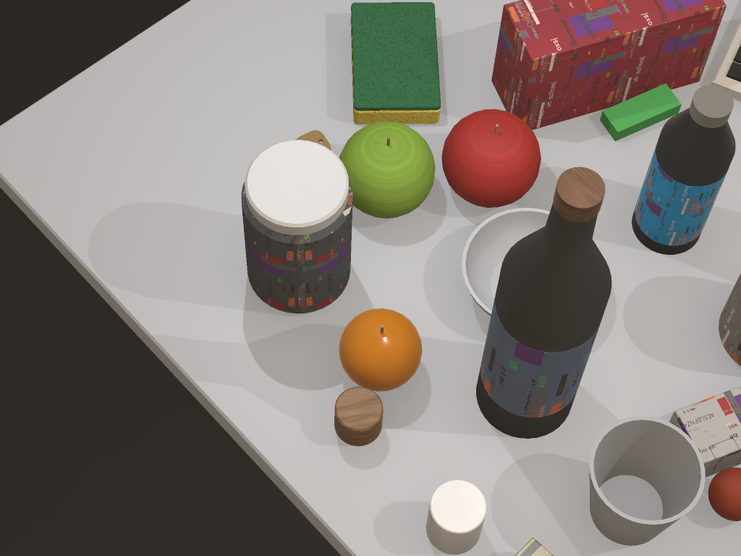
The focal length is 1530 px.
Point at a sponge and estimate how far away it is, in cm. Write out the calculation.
Position in the image: (394, 63)
Opposite edges: (352, 63), (438, 62)
Apparent size = √((438 - 352)² + (63 - 62)²) = 86 px
Physical size ≈ 7.4 cm
Depth = focal length · physical size / apparent size = 1530 · 7.4 / 86 = 131.7 cm
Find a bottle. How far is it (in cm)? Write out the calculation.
Position in the image: (686, 174)
Opposite edges: (652, 154), (721, 183)
Apparent size = √((721 - 652)² + (183 - 154)²) = 75 px
Physical size ≈ 5.7 cm
Depth = focal length · physical size / apparent size = 1530 · 5.7 / 75 = 116.3 cm
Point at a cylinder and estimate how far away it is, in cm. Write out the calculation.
Position in the image: (456, 517)
Opposite edges: (428, 510), (482, 523)
Apparent size = √((482 - 428)² + (523 - 510)²) = 56 px
Physical size ≈ 4.0 cm
Depth = focal length · physical size / apparent size = 1530 · 4.0 / 56 = 109.3 cm
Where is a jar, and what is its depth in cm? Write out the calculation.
Position in the image: (297, 226)
Opposite edges: (244, 226), (351, 226)
Apparent size = 351 - 244 = 107 px
Physical size ≈ 8.0 cm
Depth = focal length · physical size / apparent size = 1530 · 8.0 / 107 = 114.4 cm
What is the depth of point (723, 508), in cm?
113.1
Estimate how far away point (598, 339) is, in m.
1.226
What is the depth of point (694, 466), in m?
1.100
